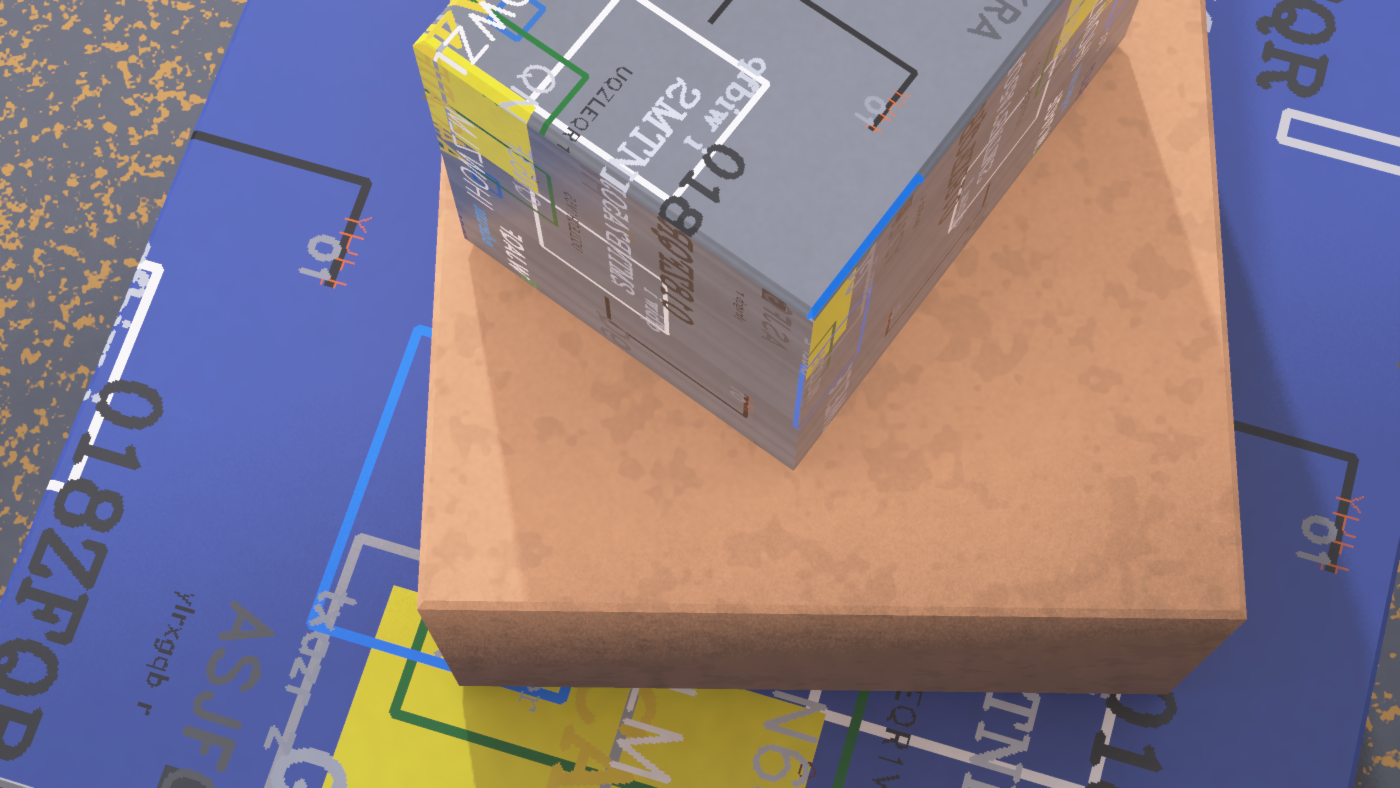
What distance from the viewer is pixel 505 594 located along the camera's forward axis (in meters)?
0.232

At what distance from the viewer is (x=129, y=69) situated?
0.446m

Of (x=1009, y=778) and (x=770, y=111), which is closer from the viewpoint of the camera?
(x=770, y=111)

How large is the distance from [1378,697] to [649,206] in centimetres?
25.7

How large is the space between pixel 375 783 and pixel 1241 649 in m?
0.108

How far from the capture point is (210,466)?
0.282 metres

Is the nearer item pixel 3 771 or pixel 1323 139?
pixel 3 771

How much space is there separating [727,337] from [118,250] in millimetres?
252

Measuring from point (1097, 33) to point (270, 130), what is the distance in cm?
11.9

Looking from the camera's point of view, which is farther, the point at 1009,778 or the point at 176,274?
the point at 176,274

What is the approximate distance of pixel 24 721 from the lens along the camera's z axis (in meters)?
0.272

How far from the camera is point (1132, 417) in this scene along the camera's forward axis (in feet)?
0.781

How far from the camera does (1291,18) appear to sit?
302 millimetres

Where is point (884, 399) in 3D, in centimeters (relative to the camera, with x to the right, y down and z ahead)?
(2.0, 0.1, 23.9)

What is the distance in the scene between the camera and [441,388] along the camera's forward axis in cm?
23.9

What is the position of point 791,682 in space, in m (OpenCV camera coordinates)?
(0.011, 0.035, 0.268)

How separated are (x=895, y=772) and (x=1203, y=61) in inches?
3.64

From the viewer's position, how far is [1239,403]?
0.934 ft

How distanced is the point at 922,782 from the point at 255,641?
0.085 m

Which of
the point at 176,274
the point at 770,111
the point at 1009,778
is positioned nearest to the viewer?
the point at 770,111

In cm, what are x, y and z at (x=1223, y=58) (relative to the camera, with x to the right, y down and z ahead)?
(7.1, -4.6, 30.0)

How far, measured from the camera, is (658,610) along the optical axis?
0.761 ft

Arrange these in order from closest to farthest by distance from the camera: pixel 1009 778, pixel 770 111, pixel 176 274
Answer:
pixel 770 111 → pixel 1009 778 → pixel 176 274
